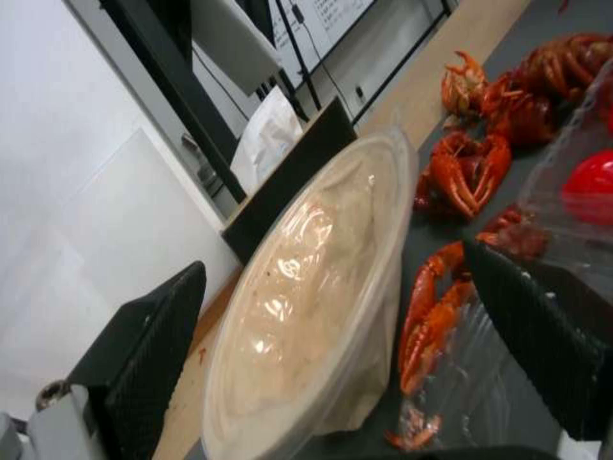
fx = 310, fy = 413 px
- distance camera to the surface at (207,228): 489 mm
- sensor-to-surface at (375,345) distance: 152 mm
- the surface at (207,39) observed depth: 1201 mm
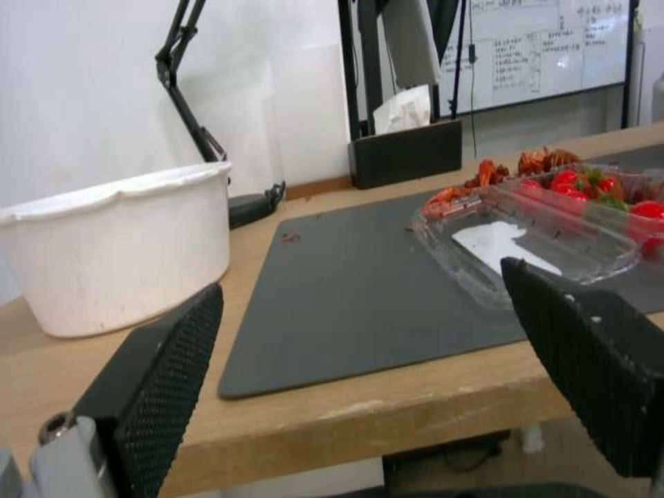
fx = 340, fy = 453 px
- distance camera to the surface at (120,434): 69 mm
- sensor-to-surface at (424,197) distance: 536 mm
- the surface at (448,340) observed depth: 213 mm
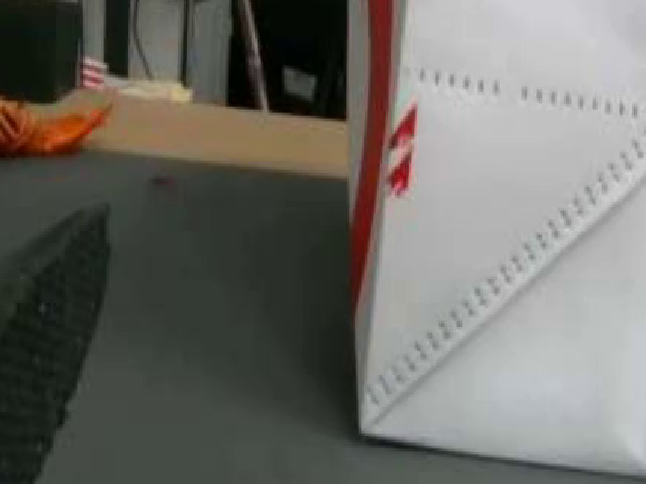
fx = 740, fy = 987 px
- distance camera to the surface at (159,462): 233 mm
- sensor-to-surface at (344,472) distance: 237 mm
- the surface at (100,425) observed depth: 249 mm
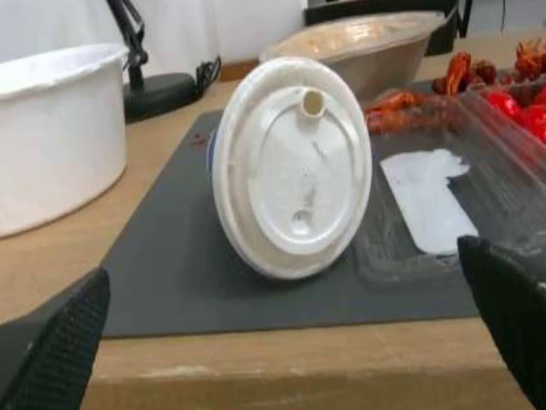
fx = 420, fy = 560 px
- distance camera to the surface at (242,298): 244 mm
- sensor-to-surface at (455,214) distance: 265 mm
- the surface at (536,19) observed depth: 2661 mm
